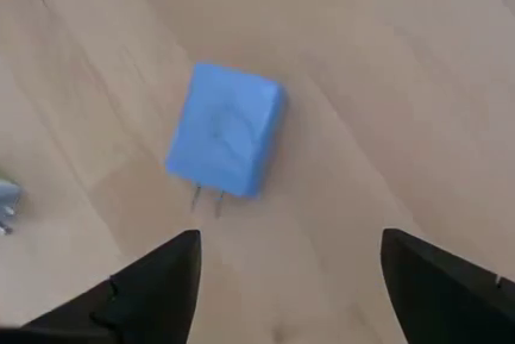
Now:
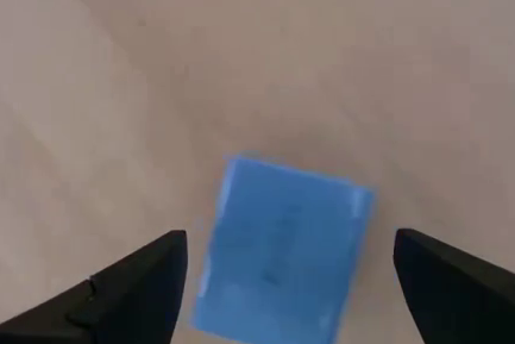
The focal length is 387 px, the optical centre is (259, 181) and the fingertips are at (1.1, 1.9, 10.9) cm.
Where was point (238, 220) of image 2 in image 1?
[199, 101]
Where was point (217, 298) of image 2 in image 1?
[182, 150]
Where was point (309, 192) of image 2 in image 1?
[244, 85]
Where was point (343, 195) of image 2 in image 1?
[265, 88]
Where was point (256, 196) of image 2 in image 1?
[211, 86]
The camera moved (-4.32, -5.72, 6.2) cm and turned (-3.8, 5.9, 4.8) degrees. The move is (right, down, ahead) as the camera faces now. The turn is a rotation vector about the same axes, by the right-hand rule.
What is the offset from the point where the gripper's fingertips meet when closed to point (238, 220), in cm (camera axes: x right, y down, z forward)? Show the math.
In image 1: (199, 101)
Lens distortion: small
With the camera's turn undone = (199, 101) rotated by (3.8, -5.9, -4.8) degrees = (148, 79)
Parallax in y = 79 - 220 = -141 px
Pixels from centre = 79 - 181 = -102 px
Depth = (focal length * move down - pixels from centre * move ahead) / parallax = (387 * (-5.72) - (-102) * 6.2) / (-141) = (-2213.64 - (-632.4)) / (-141) = -1581.24 / (-141) = 11.2 cm
Right of the camera = (x - centre x) * depth / focal length = (238 - 259) * 11.2 / 387 = -0.6 cm
Down from the camera = (y - centre y) * depth / focal length = (220 - 181) * 11.2 / 387 = 1.1 cm
Offset = (right, down, depth) - fingertips = (-0.6, 1.1, 11.2) - (1.1, 1.9, 10.9) = (-1.7, -0.8, 0.3) cm
Is that point where the fingertips would close? maybe
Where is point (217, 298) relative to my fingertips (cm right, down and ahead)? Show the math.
In image 1: (182, 150)
Lens distortion: small
With the camera's turn undone = (182, 150) rotated by (3.8, -5.9, -4.8) degrees = (135, 131)
Parallax in y = 131 - 298 = -167 px
Pixels from centre = 131 - 181 = -50 px
Depth = (focal length * move down - pixels from centre * move ahead) / parallax = (387 * (-5.72) - (-50) * 6.2) / (-167) = (-2213.64 - (-310)) / (-167) = -1903.64 / (-167) = 11.4 cm
Right of the camera = (x - centre x) * depth / focal length = (217 - 259) * 11.4 / 387 = -1.2 cm
Down from the camera = (y - centre y) * depth / focal length = (298 - 181) * 11.4 / 387 = 3.4 cm
Offset = (right, down, depth) - fingertips = (-1.2, 3.4, 11.4) - (1.1, 1.9, 10.9) = (-2.3, 1.5, 0.5) cm
Is that point where the fingertips would close? maybe
